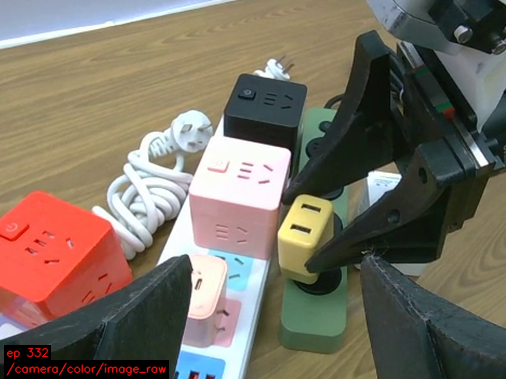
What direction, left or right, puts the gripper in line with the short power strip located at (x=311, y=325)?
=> Right
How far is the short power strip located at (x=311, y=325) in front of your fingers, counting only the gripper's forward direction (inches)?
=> 1.6 inches
